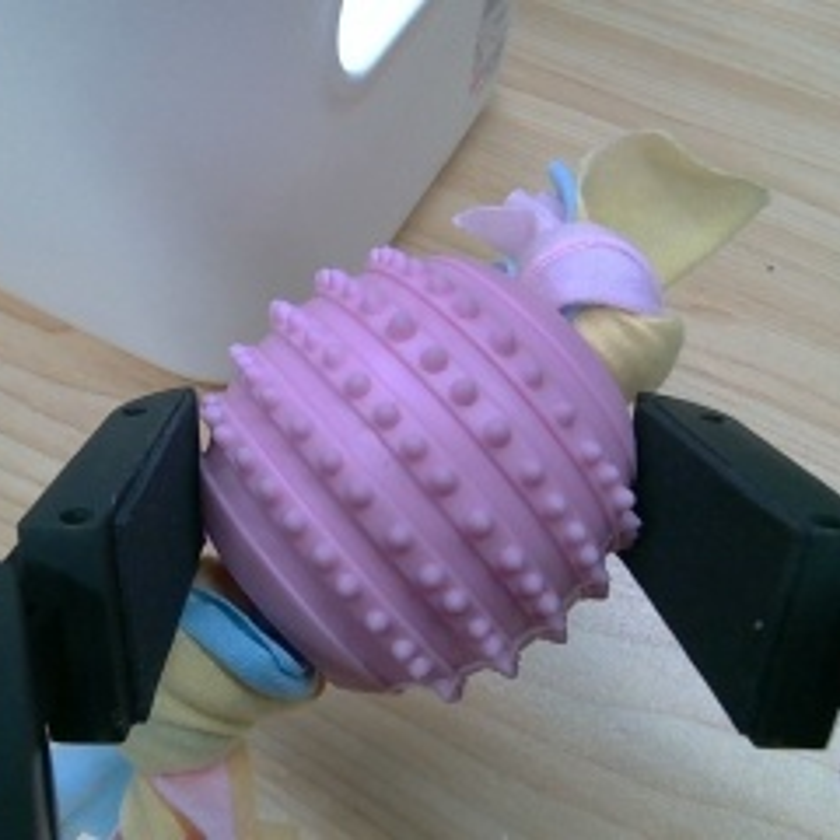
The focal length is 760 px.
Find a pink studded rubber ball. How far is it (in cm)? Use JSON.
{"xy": [421, 453], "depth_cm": 8.1}
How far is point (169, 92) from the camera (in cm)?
12.5
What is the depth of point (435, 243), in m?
0.242
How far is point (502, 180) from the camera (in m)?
0.252
